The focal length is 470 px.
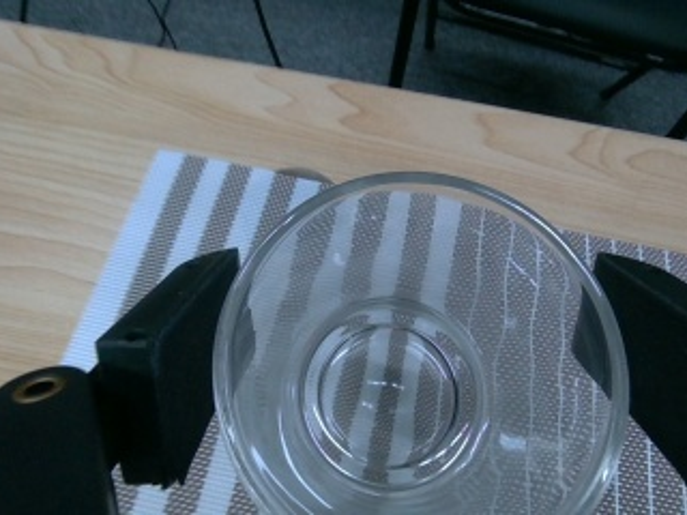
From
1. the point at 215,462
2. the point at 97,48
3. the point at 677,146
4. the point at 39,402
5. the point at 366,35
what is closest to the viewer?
the point at 39,402

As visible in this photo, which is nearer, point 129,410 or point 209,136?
point 129,410

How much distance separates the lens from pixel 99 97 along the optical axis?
0.248 metres

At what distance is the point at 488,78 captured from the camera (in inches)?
38.67

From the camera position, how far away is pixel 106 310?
203 mm

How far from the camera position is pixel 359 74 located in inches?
38.66

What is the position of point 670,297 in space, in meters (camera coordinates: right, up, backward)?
(0.055, -0.007, -0.075)

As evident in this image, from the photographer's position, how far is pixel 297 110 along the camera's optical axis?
0.245m

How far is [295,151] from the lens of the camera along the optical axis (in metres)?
0.235

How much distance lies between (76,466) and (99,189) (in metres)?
0.202

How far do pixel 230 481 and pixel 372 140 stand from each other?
16.6 centimetres

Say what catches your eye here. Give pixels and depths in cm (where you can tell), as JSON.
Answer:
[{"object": "striped placemat", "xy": [179, 202], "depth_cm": 22.3}, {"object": "clear empty glass", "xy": [385, 408]}]

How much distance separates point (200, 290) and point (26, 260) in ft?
0.570

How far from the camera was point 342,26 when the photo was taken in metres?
1.034

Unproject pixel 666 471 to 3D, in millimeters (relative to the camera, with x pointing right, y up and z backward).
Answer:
(128, -85, -177)

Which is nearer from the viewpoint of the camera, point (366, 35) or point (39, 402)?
point (39, 402)

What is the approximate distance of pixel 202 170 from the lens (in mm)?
230

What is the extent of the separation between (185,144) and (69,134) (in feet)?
0.192
